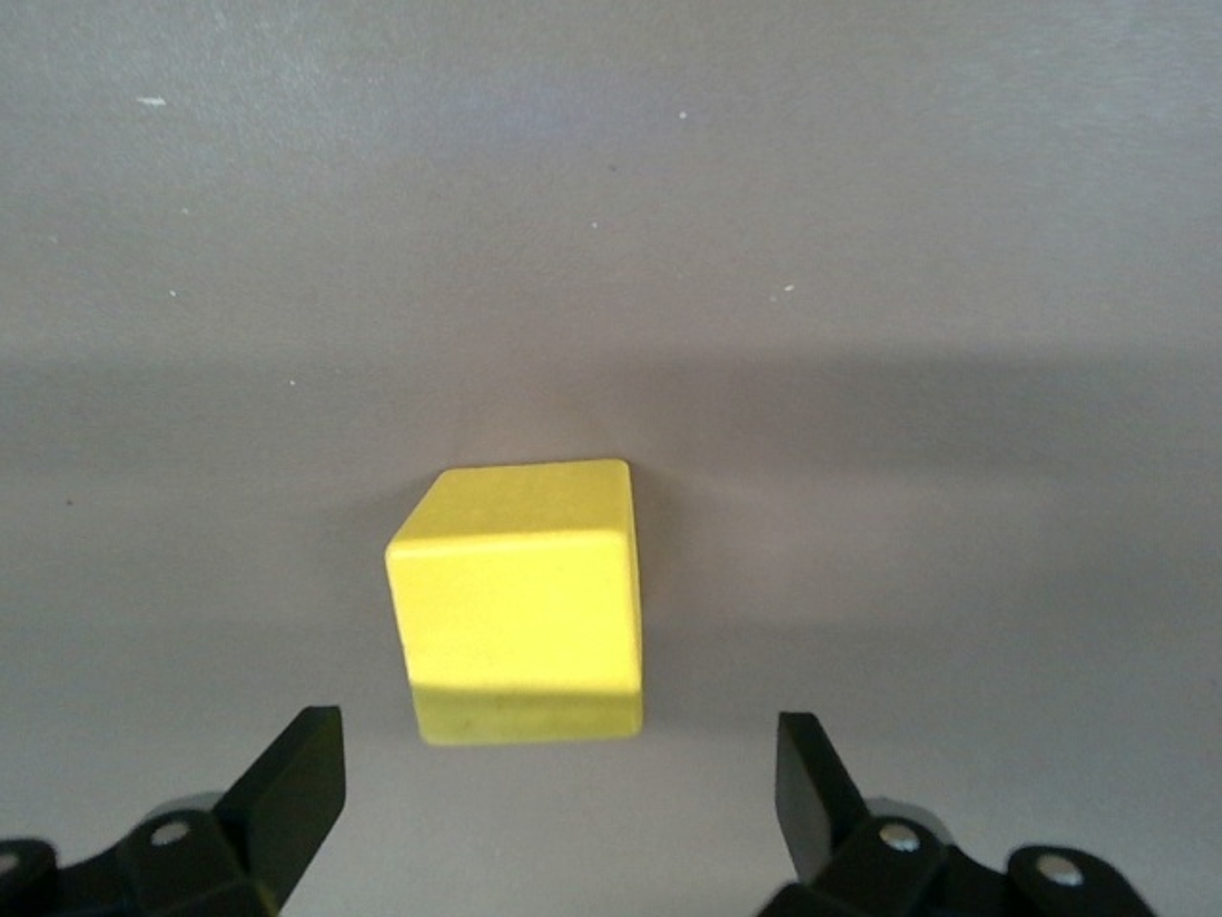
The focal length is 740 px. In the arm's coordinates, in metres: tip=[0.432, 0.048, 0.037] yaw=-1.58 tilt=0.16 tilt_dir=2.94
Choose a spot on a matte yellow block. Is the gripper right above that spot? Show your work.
Matte yellow block: pixel (510, 564)
Where the gripper would land: (567, 730)
Gap right in the image ≈ -0.009 m
Gap up in the image ≈ 0.044 m
Image right, in the arm's axes = (cos(yaw), sin(yaw)) = (cos(-1.58), sin(-1.58)) = (-0.009, -1.000)
Image up, in the arm's axes = (-sin(yaw), cos(yaw)) = (1.000, -0.009)
Move = gap right · image right + gap up · image up = -0.009 · (-0.009, -1.000) + 0.044 · (1.000, -0.009) = (0.044, 0.009) m
New position = tip + move = (0.432, 0.048) + (0.044, 0.009) = (0.476, 0.057) m
Length of the move = √(0.044² + 0.009²) = 0.045 m
Lined up (within 0.02 m)? 0.045 ≥ 0.02, so no
